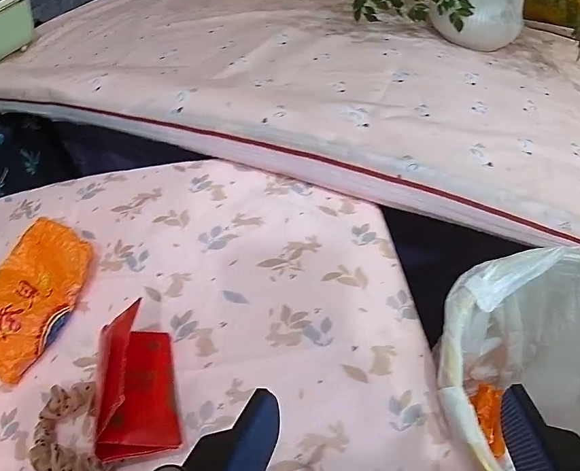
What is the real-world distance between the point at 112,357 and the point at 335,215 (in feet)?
0.724

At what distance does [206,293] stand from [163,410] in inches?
3.89

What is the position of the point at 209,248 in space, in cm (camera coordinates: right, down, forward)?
(-6.7, 1.0, 34.2)

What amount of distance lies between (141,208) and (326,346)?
0.219 metres

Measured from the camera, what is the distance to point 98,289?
317mm

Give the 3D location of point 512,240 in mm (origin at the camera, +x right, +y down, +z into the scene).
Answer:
(195, 1, 334)

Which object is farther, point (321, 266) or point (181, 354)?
point (321, 266)

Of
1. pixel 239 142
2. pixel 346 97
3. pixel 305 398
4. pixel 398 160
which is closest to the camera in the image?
pixel 305 398

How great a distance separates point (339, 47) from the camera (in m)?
0.562

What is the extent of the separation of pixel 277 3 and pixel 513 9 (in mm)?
438

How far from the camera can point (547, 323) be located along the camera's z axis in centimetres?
35.9

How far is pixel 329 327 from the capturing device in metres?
0.283

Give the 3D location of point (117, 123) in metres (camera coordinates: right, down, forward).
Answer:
(-0.208, -0.133, 0.455)

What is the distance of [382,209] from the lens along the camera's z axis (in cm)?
38.2

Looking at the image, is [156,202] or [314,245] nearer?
[314,245]

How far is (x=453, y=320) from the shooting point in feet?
0.875

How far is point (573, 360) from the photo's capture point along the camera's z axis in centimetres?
36.0

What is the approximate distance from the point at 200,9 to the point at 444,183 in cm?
64.5

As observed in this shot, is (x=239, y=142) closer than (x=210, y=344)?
No

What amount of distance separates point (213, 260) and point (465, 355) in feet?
0.665

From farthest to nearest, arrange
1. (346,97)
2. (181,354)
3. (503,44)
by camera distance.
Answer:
(503,44)
(346,97)
(181,354)

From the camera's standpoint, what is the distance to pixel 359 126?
39.6 cm

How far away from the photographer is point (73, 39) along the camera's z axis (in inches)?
27.10
